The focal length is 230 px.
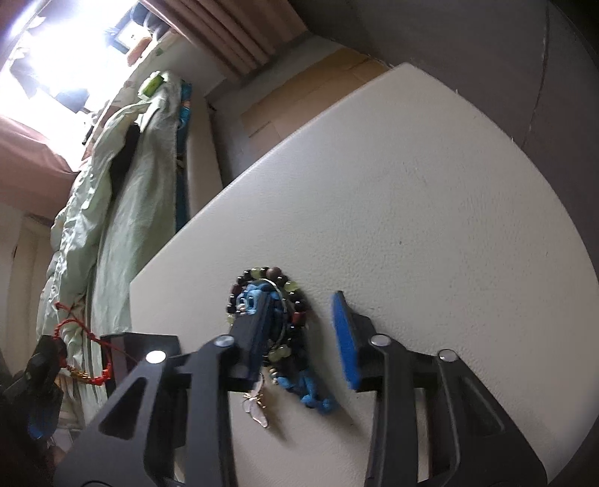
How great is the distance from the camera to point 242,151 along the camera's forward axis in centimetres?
97.3

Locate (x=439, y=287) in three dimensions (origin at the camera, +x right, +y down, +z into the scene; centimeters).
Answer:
(7.2, 2.4, 10.2)

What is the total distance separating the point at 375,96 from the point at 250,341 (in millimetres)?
188

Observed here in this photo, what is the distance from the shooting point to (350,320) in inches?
3.62

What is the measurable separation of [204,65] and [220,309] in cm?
157.4

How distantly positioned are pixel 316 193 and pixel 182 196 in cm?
54.0

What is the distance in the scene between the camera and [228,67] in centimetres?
106.0

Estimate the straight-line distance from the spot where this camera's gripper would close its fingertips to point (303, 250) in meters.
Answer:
0.036

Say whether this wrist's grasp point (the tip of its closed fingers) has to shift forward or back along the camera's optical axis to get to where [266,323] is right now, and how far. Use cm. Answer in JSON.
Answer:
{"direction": "back", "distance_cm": 2.8}

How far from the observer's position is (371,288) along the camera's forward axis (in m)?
0.120

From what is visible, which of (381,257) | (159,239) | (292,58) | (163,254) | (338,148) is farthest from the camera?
(292,58)

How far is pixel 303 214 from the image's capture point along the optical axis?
156 millimetres

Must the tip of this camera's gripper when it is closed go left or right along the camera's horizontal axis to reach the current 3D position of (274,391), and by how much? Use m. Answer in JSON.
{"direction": "left", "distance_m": 0.019}

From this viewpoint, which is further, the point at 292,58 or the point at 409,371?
the point at 292,58

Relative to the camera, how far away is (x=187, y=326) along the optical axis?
7.37 inches

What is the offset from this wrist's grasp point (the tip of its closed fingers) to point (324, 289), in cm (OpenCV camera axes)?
(1.3, -0.7, 0.5)

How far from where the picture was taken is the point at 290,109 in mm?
902

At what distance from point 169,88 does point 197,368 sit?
1.187m

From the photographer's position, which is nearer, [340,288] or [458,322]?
[458,322]

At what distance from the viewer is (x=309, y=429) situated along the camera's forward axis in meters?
0.110

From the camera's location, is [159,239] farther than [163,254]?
Yes

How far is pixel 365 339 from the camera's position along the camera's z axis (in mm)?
79

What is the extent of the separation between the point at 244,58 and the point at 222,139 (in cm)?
56.0

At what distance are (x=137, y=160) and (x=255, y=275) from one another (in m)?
0.597

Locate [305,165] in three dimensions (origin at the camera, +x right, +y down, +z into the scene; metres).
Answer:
(0.004, -0.056, 0.167)

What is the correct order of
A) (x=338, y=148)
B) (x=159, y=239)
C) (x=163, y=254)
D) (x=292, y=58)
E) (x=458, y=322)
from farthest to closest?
(x=292, y=58) > (x=159, y=239) > (x=163, y=254) > (x=338, y=148) > (x=458, y=322)

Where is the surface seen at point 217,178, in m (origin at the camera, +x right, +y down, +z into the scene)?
(-0.305, -0.228, 0.784)
